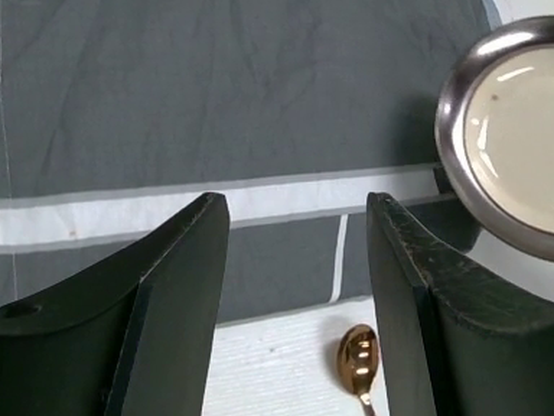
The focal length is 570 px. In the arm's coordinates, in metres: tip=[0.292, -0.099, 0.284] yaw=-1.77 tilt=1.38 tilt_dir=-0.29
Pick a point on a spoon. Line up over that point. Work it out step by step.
Spoon: at (358, 353)
Spot straight below the gripper: (129, 334)
Gap right in the image ≈ 0.163 m
Gap up in the image ≈ -0.005 m
Image right, in the arm's axes = (cos(yaw), sin(yaw)) = (cos(-1.77), sin(-1.77)) = (-0.198, -0.980)
Image up, in the arm's axes = (-sin(yaw), cos(yaw)) = (0.980, -0.198)
Move = gap right · image right + gap up · image up = 0.163 · (-0.198, -0.980) + (-0.005) · (0.980, -0.198) = (-0.037, -0.159) m
Target = tip + move = (0.292, -0.099) + (-0.037, -0.159) = (0.255, -0.258) m
Distance to move = √((-0.037)² + (-0.159)²) = 0.163 m
Already lined up (within 0.02 m)? 0.163 ≥ 0.02, so no
